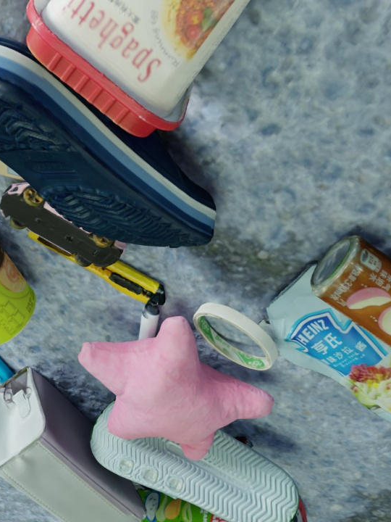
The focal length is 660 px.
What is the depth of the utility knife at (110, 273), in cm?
65.3
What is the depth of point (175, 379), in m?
0.655
